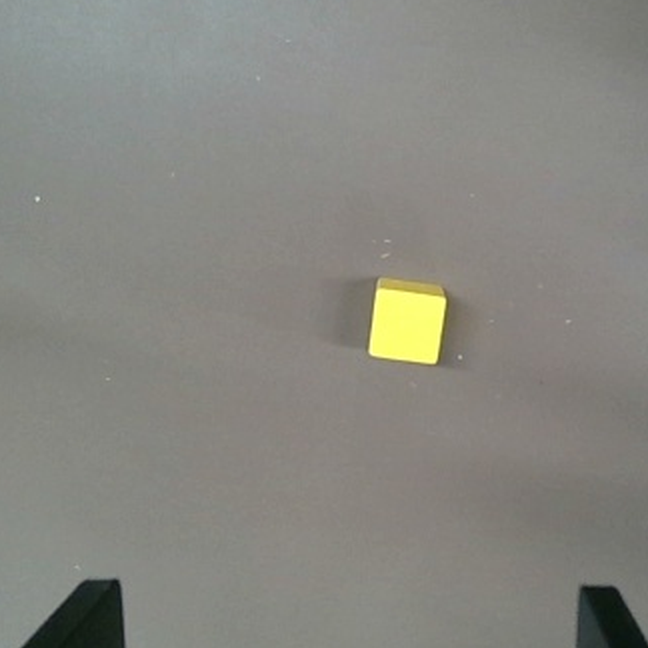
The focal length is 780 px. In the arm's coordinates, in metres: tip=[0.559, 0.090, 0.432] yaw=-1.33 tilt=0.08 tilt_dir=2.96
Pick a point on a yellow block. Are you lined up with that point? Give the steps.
Yellow block: at (407, 331)
Where the gripper would land: (405, 305)
Gap right in the image ≈ 0.001 m
Gap up in the image ≈ -0.018 m
Image right, in the arm's axes = (cos(yaw), sin(yaw)) = (cos(-1.33), sin(-1.33)) = (0.238, -0.971)
Image up, in the arm's axes = (-sin(yaw), cos(yaw)) = (0.971, 0.238)
Move = gap right * image right + gap up * image up = 0.001 * (0.238, -0.971) + (-0.018) * (0.971, 0.238) = (-0.017, -0.005) m
Goal = tip + move = (0.559, 0.090) + (-0.017, -0.005) = (0.542, 0.085) m
Length of the move = sqrt((-0.017)^2 + (-0.005)^2) = 0.018 m
Lined up (within 0.02 m)? 0.018 < 0.02, so yes
